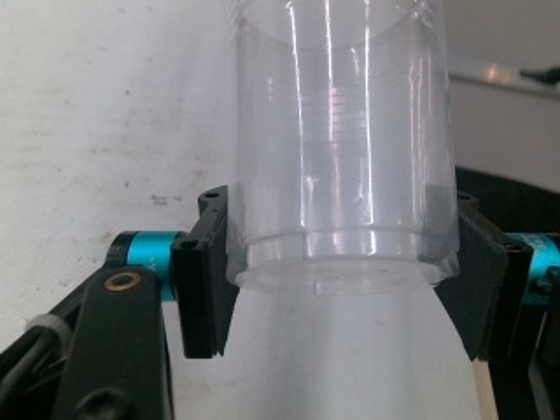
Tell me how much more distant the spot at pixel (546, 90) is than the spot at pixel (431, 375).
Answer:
My estimate is 1042 millimetres.
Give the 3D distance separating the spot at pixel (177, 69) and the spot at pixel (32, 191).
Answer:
Looks like 117 millimetres.
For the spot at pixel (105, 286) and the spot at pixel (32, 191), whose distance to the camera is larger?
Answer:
The spot at pixel (32, 191) sits farther back.
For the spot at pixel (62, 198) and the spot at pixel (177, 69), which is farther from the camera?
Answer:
The spot at pixel (177, 69) lies farther out.
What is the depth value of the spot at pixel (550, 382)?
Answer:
About 66 millimetres from the camera.
